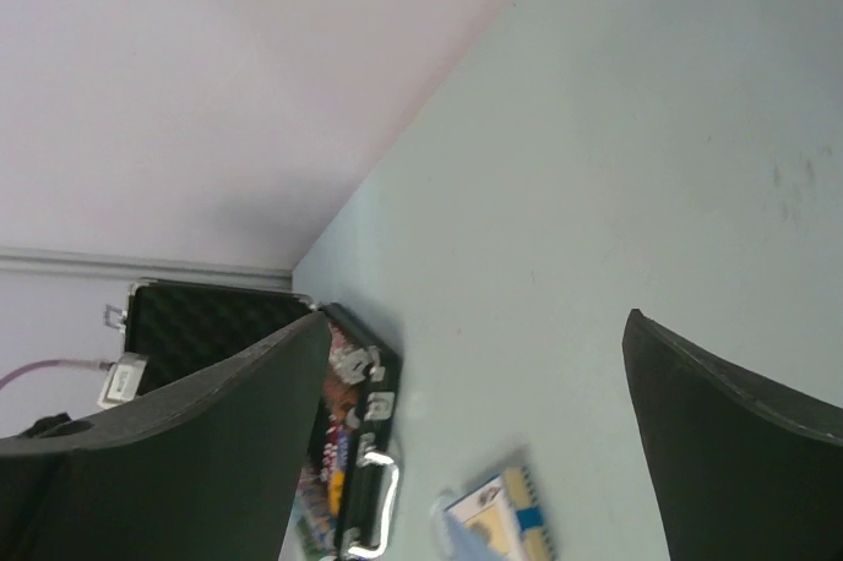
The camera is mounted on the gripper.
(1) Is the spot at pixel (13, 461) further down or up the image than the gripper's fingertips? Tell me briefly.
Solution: In the image, the spot at pixel (13, 461) appears further down.
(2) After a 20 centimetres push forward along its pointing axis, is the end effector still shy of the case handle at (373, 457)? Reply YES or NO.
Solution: NO
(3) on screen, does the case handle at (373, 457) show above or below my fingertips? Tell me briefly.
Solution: In the picture, the case handle at (373, 457) is below the fingertips.
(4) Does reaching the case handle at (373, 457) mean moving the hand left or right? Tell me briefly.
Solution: To grasp the case handle at (373, 457), the jaws have to slide left.
